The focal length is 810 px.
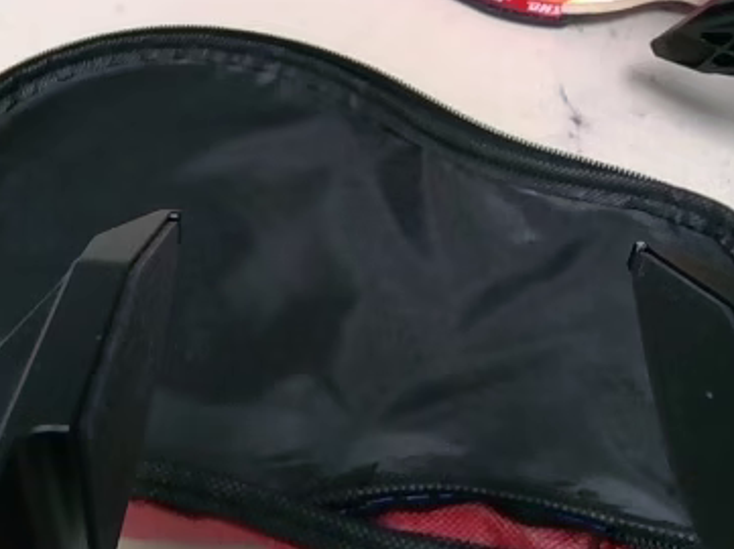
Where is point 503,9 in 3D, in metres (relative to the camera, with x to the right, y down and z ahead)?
(0.055, -0.107, 0.319)

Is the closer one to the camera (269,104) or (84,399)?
(84,399)

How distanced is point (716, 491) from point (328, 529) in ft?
0.37

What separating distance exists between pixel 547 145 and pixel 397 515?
5.59 inches

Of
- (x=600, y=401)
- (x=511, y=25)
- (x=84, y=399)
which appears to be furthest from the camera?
(x=511, y=25)

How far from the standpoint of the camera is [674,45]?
0.913 feet

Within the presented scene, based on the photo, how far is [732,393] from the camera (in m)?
0.10

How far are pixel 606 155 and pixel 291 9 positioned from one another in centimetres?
13.6

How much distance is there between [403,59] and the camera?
30.4cm

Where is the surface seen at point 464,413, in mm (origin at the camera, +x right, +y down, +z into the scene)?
(27, 38, 225)

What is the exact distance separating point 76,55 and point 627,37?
0.21 meters

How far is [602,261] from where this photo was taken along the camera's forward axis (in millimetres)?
244

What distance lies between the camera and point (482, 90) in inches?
11.65

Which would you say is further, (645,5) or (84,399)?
(645,5)

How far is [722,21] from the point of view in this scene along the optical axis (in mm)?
261

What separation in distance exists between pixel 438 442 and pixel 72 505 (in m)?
0.15

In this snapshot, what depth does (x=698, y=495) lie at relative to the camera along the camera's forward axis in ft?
0.35

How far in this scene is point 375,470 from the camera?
0.21 metres

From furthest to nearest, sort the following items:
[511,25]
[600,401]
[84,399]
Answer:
[511,25]
[600,401]
[84,399]

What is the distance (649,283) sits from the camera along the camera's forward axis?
0.12 meters

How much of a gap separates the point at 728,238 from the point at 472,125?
88mm

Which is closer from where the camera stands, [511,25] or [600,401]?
[600,401]

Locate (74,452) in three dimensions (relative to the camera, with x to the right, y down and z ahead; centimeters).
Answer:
(-2.9, 1.7, 8.0)
